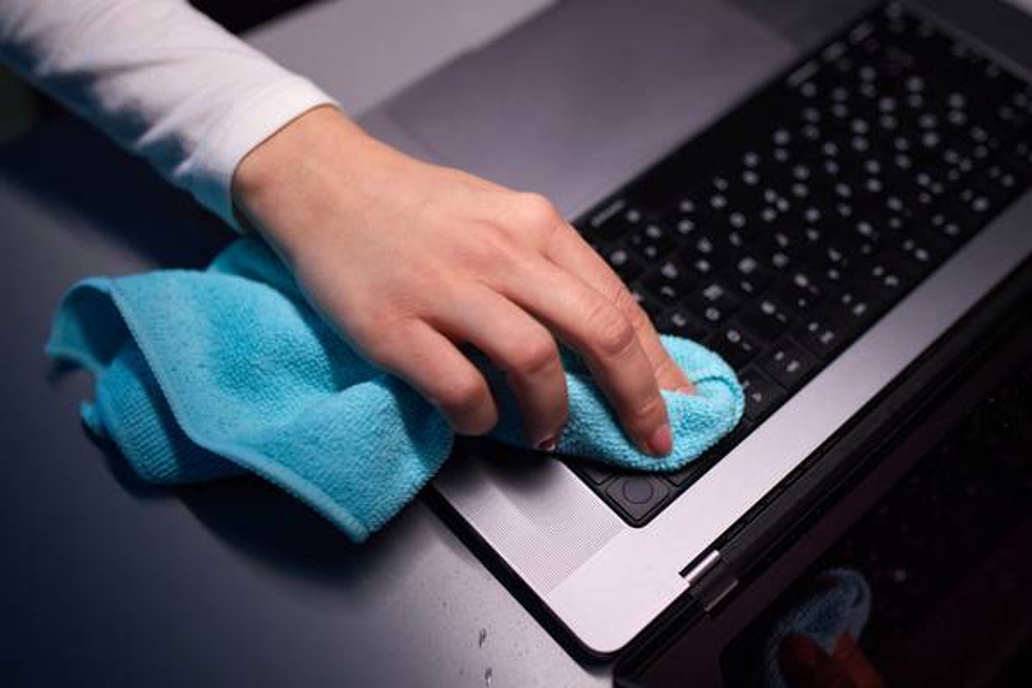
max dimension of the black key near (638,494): 0.9 inches.
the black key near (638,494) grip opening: 0.6 inches.
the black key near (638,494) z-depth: 19.1 inches.
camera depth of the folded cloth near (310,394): 18.9 inches.
